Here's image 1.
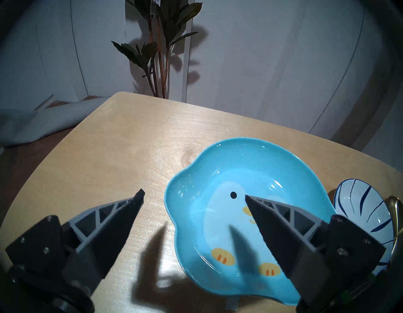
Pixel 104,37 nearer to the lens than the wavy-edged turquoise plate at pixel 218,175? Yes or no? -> No.
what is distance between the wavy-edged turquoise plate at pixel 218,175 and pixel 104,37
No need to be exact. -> 1807 mm.
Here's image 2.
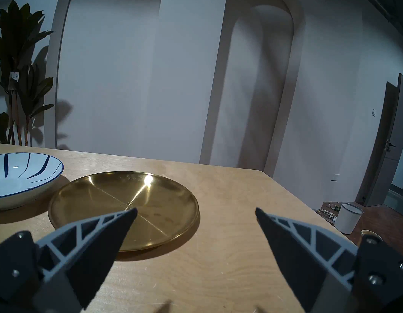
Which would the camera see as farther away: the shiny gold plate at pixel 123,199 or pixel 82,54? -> Pixel 82,54.
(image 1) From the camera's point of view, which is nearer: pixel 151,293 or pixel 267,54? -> Pixel 151,293.
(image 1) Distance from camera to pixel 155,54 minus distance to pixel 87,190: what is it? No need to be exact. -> 827 mm.
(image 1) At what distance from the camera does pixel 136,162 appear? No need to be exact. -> 262 mm.
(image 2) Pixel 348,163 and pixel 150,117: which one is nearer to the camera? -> Pixel 150,117.
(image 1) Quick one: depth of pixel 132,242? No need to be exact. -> 179 mm.
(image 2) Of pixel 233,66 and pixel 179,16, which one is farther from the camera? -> Pixel 233,66.
